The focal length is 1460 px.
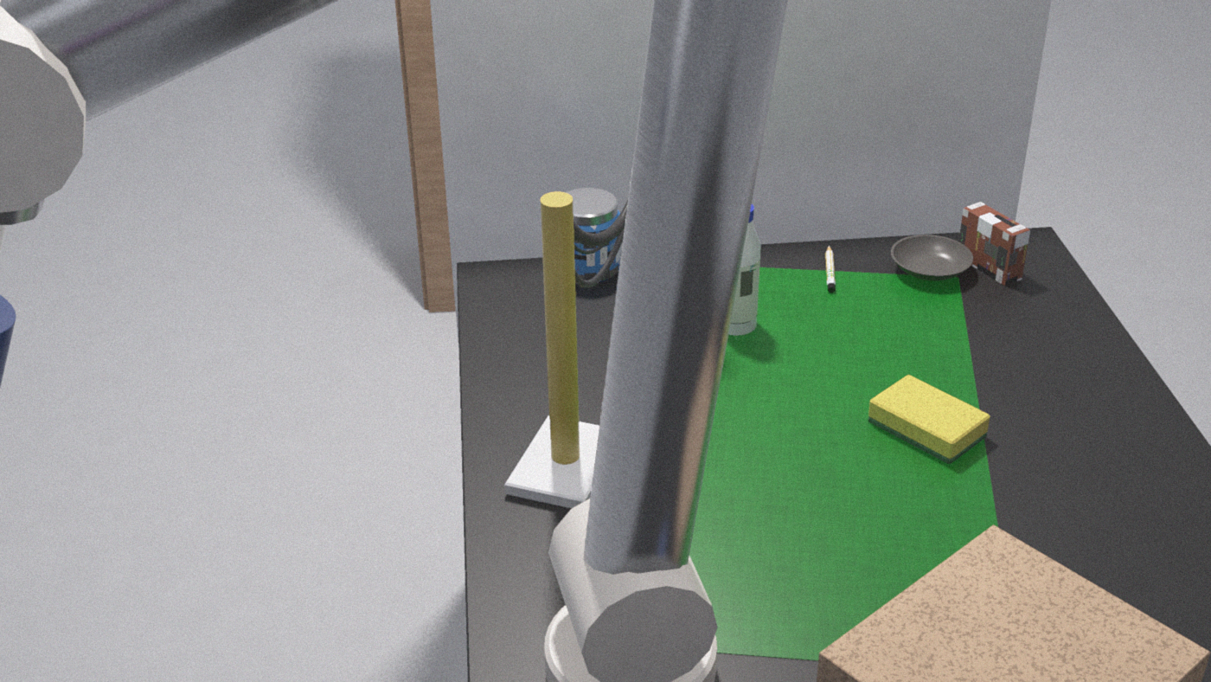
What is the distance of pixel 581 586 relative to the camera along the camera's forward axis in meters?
1.127

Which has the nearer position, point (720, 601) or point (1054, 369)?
point (720, 601)

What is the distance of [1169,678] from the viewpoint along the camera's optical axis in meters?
1.137

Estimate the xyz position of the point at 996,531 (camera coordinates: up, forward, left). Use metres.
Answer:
(-0.168, 1.283, -0.345)

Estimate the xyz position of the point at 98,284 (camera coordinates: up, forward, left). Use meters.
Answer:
(0.117, 3.009, 1.048)

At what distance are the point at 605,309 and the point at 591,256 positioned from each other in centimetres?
6.7

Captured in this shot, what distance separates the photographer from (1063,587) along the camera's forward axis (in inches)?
48.16

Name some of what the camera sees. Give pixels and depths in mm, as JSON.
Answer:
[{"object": "pencil", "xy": [830, 271], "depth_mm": 1737}, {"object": "bowl", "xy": [932, 257], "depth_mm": 1770}]

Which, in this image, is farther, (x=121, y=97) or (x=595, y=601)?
(x=595, y=601)

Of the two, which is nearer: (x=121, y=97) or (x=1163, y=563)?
(x=121, y=97)

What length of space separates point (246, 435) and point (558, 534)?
1.509m

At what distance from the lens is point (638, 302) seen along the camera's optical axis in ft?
3.257

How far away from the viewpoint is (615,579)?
1.107m

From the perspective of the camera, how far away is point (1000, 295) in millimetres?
1705

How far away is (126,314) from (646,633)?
6.780ft

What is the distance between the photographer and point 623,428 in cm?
104.7

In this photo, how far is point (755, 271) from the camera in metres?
1.603

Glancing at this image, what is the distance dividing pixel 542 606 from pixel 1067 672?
0.442 meters
